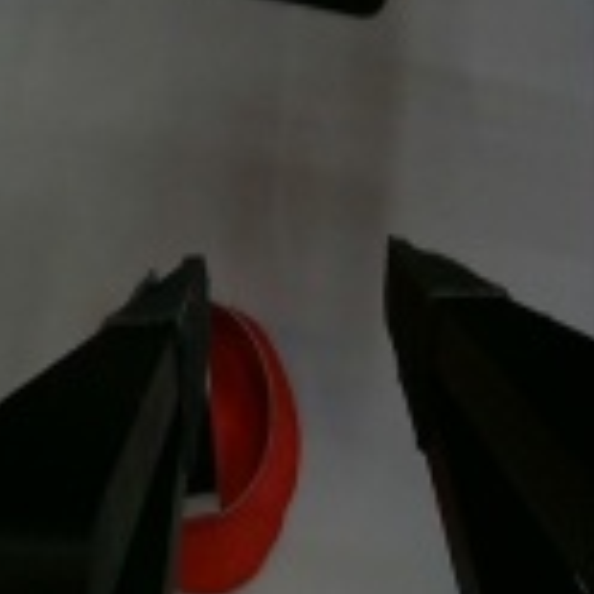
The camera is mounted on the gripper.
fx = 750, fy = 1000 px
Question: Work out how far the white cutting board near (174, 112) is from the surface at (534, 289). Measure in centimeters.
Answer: Approximately 16.8 cm

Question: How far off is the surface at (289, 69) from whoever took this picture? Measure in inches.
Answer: Approximately 13.6 in

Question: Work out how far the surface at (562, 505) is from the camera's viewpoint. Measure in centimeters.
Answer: Approximately 8.4 cm

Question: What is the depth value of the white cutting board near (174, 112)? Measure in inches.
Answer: Approximately 13.0 in

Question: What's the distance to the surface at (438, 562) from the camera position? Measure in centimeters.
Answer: Approximately 29.3 cm

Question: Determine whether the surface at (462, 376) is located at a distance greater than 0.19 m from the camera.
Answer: No

